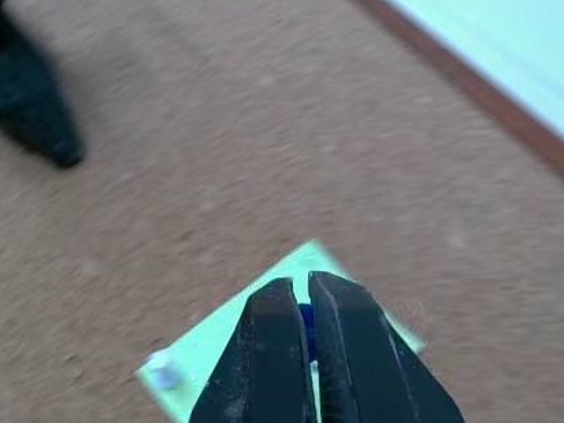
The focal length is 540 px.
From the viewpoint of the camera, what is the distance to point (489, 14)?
320 millimetres

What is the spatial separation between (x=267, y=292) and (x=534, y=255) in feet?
0.496

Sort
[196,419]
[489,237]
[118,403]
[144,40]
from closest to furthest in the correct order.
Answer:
[196,419]
[118,403]
[489,237]
[144,40]

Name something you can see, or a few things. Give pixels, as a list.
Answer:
- pushpin [310,327]

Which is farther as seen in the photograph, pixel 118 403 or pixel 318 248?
pixel 318 248

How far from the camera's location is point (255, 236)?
20.0 centimetres

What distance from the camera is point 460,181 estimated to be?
0.227 m

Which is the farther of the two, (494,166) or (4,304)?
(494,166)

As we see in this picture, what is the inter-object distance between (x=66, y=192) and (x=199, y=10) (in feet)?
0.474

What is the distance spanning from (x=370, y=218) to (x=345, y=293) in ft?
0.415

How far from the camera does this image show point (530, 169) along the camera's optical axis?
0.769 feet

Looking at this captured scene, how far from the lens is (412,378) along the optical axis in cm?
7.1

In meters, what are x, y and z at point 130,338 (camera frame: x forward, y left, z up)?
(0.168, 0.049, -0.041)

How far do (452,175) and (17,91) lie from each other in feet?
0.602

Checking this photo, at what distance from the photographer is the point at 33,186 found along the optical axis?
0.208 m

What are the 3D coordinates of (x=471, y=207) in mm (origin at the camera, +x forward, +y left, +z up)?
(218, -75, 1)

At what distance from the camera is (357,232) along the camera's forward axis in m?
0.205

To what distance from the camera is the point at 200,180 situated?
0.217 m
